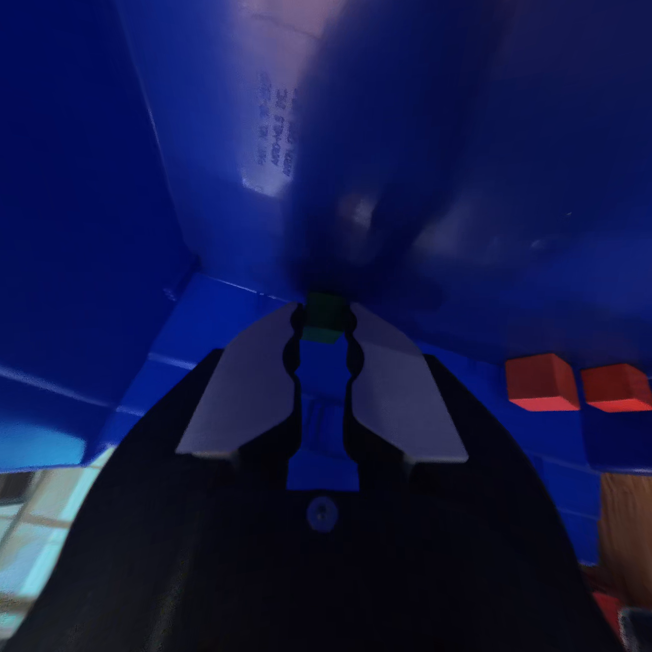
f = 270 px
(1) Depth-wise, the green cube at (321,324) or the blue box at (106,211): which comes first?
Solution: The blue box.
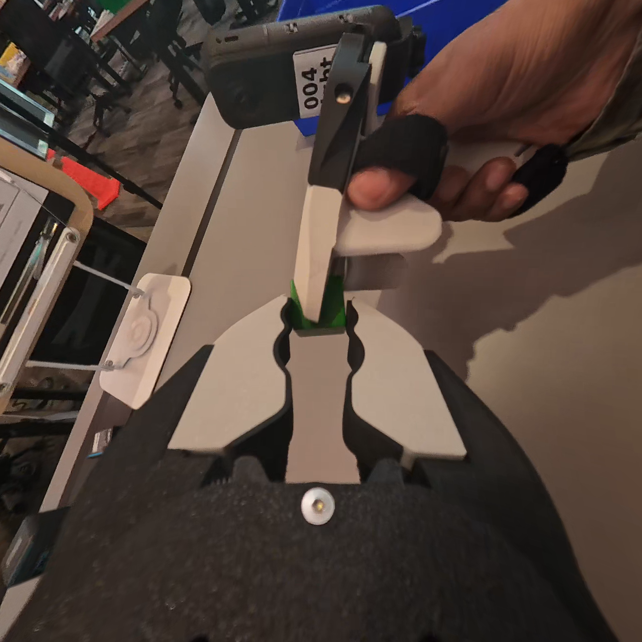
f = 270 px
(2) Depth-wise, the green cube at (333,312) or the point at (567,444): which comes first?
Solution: The green cube at (333,312).
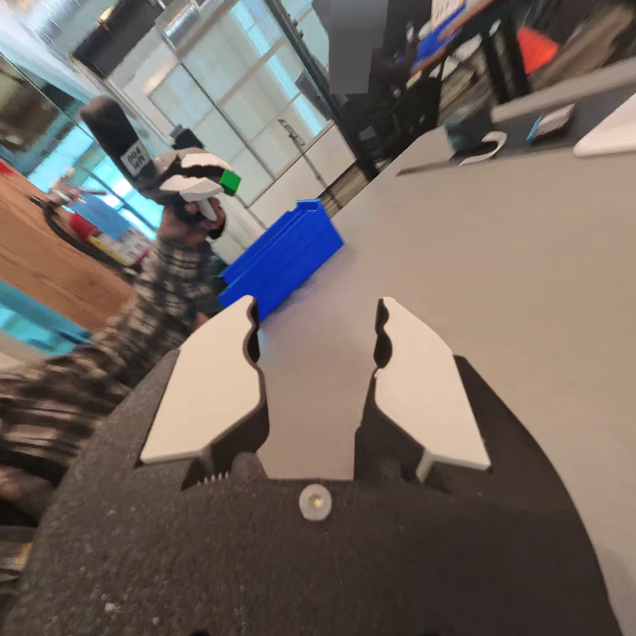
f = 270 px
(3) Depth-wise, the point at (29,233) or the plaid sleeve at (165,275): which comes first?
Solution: The plaid sleeve at (165,275).
